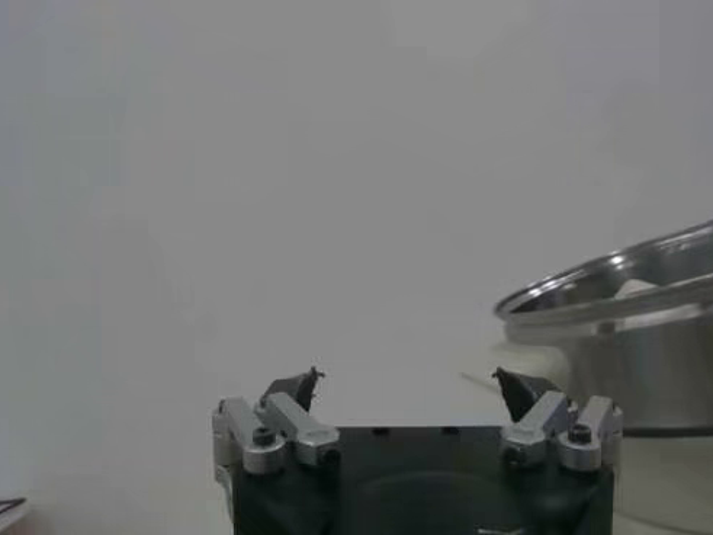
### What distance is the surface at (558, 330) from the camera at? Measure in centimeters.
In camera coordinates, the surface at (558, 330) has a depth of 26.8 centimeters.

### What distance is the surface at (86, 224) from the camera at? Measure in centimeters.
In camera coordinates, the surface at (86, 224) has a depth of 59.5 centimeters.

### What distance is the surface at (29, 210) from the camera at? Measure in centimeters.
In camera coordinates, the surface at (29, 210) has a depth of 59.1 centimeters.

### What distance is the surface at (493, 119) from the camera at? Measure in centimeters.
In camera coordinates, the surface at (493, 119) has a depth of 61.9 centimeters.

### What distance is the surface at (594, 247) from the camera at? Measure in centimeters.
In camera coordinates, the surface at (594, 247) has a depth of 63.1 centimeters.

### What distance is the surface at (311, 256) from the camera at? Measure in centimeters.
In camera coordinates, the surface at (311, 256) has a depth of 61.0 centimeters.

